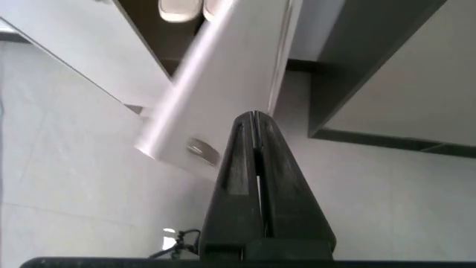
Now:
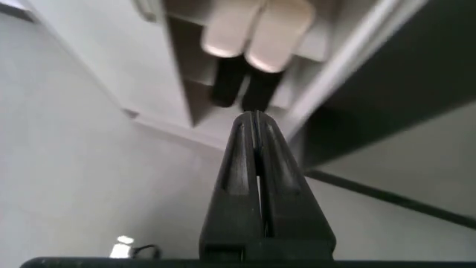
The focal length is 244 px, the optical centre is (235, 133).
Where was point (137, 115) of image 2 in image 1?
[142, 109]
